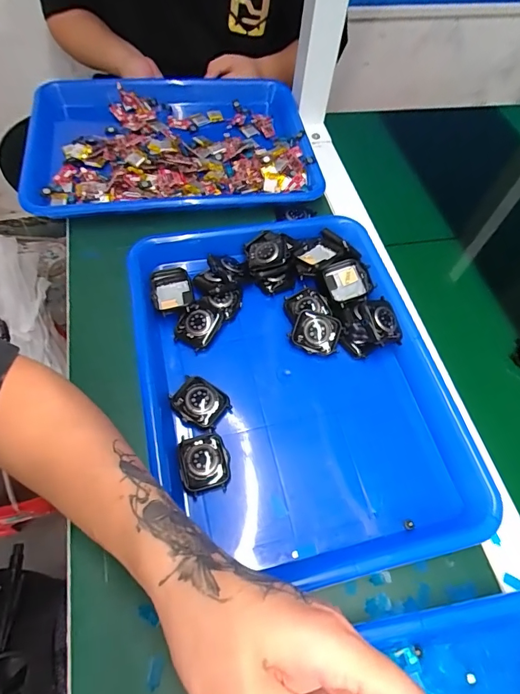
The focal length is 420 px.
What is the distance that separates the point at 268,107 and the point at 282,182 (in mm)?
172

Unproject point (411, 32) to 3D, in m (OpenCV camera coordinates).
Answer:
(0.376, -0.779, 1.039)

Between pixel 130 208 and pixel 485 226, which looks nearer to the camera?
pixel 130 208

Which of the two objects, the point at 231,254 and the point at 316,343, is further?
the point at 231,254

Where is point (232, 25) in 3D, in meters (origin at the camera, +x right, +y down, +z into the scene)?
(-0.046, -0.537, 0.703)

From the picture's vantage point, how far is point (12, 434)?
0.911ft

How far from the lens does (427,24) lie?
3.370ft

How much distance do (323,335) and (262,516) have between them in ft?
0.537

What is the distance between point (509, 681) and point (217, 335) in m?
0.329

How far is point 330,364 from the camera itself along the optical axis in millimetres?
390

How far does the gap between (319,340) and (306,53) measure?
38.4 cm

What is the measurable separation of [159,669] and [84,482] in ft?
0.439

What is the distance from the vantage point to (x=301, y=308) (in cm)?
39.9

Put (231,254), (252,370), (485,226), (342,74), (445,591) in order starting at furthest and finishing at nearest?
1. (342,74)
2. (485,226)
3. (231,254)
4. (252,370)
5. (445,591)

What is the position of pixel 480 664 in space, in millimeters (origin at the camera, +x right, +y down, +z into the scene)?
(146, 210, 278)

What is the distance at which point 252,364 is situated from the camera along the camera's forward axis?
15.15 inches

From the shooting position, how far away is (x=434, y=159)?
0.729 m

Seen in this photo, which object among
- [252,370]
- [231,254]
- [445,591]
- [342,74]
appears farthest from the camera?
[342,74]

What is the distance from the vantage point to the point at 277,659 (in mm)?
177

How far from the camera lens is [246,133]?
1.813 ft

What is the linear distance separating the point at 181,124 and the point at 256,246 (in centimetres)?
25.7

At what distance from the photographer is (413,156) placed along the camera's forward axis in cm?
71.7

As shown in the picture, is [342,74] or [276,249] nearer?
[276,249]
